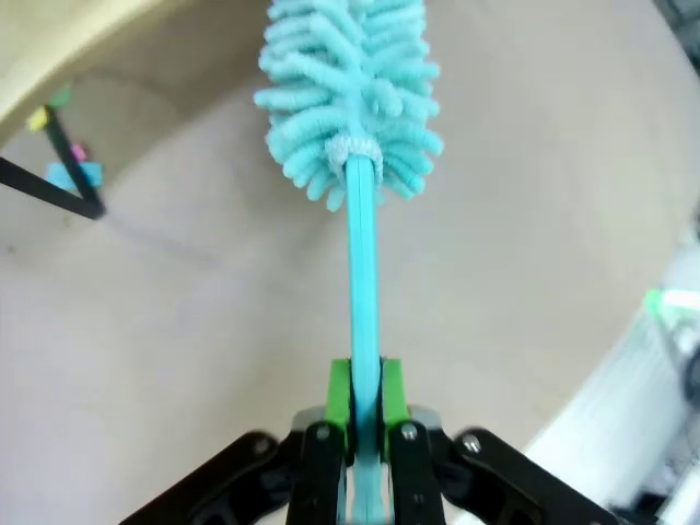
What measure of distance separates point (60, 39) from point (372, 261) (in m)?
0.147

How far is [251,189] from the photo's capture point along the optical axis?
0.274 m

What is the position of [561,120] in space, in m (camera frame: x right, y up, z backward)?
(0.207, 0.150, -0.346)

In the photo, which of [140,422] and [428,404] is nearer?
[140,422]

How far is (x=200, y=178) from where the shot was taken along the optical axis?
26.5 cm

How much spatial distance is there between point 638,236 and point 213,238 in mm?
435

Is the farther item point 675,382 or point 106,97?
point 675,382

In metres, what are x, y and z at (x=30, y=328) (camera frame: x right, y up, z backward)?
(-0.250, -0.046, -0.227)

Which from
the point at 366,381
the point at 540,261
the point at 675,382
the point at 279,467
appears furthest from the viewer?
the point at 675,382

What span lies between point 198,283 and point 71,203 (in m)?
0.105

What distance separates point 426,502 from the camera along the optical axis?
7.7 centimetres

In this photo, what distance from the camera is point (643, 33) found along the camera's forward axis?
405 millimetres

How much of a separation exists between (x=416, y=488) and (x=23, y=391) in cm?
31.4

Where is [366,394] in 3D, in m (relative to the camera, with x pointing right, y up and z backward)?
(0.003, -0.041, -0.125)

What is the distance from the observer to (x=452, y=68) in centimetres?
31.7

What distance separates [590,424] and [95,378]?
65.7cm

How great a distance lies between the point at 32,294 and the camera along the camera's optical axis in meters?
0.229

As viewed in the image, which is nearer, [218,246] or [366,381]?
[366,381]

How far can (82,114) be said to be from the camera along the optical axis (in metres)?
0.243

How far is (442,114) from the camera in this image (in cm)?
31.2

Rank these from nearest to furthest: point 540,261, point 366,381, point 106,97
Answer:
point 366,381 < point 106,97 < point 540,261

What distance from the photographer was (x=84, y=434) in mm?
235

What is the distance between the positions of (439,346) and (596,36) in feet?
1.410
